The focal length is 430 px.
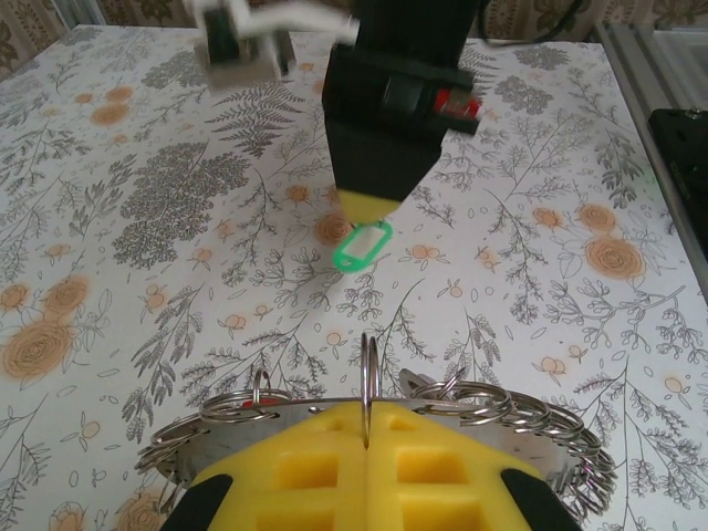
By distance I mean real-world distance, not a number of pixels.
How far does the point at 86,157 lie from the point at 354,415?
0.436 meters

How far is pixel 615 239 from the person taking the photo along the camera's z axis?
319 millimetres

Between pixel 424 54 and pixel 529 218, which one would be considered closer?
pixel 424 54

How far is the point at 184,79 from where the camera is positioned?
0.498 m

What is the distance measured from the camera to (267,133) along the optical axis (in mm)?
423

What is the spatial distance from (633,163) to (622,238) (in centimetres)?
9.8

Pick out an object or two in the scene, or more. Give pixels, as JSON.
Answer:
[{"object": "red key", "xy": [268, 401]}, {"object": "keyring", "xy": [367, 358]}]

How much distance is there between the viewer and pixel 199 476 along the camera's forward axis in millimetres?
64

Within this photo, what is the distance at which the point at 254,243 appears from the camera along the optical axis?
1.085ft

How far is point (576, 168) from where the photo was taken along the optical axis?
14.66 inches

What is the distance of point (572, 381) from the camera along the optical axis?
0.252 meters

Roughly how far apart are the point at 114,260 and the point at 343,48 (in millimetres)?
250

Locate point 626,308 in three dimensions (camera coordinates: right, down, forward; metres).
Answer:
(0.178, 0.028, 0.282)

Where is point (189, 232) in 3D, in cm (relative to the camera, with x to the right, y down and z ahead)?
(-13.3, -2.6, 34.0)

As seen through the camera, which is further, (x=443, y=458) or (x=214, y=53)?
(x=214, y=53)

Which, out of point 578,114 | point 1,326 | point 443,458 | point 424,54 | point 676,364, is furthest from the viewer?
point 578,114

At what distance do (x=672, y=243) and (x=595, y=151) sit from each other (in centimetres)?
11.5

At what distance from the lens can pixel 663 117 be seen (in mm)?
399
